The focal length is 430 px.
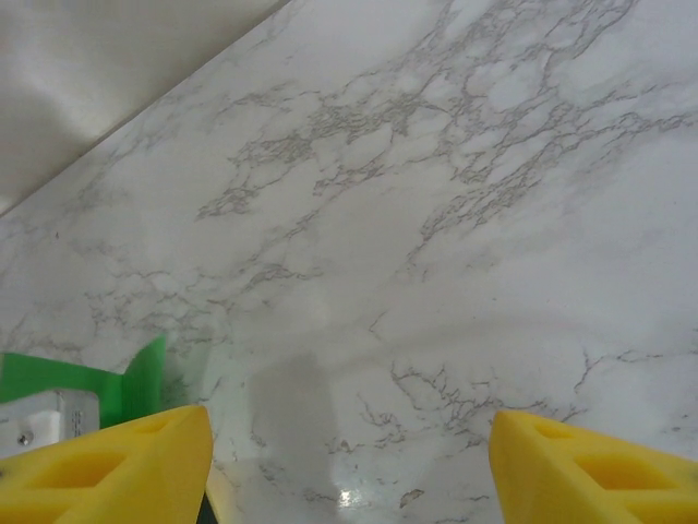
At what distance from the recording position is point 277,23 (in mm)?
374

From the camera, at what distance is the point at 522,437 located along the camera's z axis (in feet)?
0.252

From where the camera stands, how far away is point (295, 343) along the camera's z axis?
268 millimetres

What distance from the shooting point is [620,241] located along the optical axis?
19.4 centimetres

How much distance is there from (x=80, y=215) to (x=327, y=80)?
0.316m

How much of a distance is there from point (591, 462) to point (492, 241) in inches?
6.45

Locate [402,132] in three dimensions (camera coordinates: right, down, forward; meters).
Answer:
(0.034, -0.084, 0.272)

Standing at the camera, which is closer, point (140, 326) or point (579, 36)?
point (579, 36)

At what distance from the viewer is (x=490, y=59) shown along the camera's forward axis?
10.06 inches

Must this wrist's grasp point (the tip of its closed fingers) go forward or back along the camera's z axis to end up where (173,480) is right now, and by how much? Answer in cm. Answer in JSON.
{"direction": "back", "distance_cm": 1.7}

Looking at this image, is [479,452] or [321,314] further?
[321,314]

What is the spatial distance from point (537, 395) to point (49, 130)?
531 millimetres

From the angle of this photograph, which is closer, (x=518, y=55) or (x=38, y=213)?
(x=518, y=55)

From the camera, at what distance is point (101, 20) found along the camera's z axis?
0.368 meters

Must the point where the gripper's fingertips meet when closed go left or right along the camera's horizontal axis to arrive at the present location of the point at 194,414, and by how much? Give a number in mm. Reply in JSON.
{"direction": "left", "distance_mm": 32}

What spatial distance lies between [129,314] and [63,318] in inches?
4.14

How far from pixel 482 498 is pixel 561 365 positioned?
0.070m

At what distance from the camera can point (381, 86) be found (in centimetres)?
29.3

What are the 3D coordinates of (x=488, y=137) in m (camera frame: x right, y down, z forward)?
(0.079, -0.073, 0.242)

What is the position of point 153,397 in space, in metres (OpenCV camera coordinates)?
(-0.140, 0.095, 0.306)

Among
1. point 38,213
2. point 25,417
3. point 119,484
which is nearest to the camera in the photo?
point 119,484

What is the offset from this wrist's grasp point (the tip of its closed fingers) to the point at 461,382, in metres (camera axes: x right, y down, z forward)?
(0.055, 0.022, 0.118)

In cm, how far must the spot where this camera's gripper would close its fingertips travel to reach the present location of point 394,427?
13.9

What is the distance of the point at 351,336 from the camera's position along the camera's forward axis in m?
0.249

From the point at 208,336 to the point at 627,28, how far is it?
1.025 ft

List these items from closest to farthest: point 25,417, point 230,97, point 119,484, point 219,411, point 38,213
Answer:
1. point 119,484
2. point 25,417
3. point 219,411
4. point 230,97
5. point 38,213

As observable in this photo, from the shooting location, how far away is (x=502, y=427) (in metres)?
0.087
